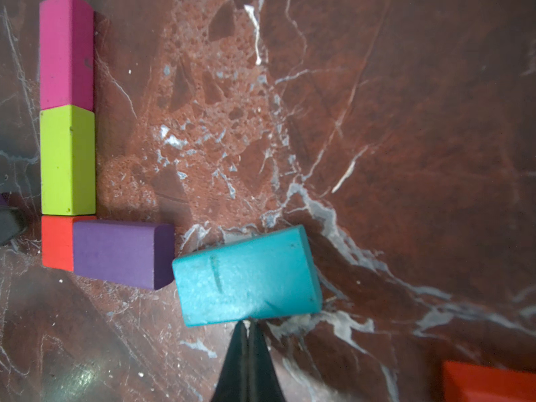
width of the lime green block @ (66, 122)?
1.3 in

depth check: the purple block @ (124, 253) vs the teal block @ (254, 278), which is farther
the purple block

